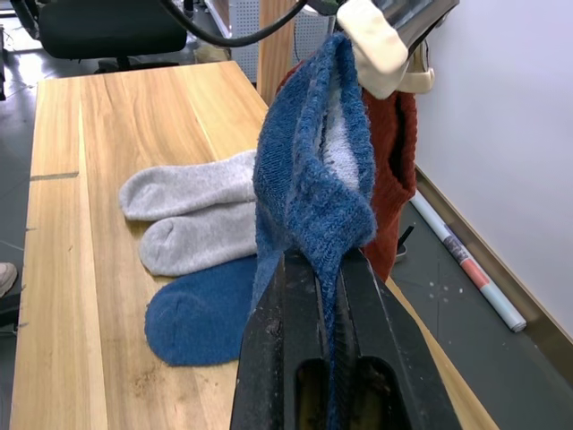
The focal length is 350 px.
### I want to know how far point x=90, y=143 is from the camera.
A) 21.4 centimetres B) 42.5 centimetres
B

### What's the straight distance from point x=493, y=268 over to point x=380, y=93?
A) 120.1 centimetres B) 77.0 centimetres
A

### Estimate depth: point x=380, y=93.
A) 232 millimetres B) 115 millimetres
B

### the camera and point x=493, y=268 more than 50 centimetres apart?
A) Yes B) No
A

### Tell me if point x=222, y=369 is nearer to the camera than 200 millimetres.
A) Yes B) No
B

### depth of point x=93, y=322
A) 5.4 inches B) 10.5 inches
B

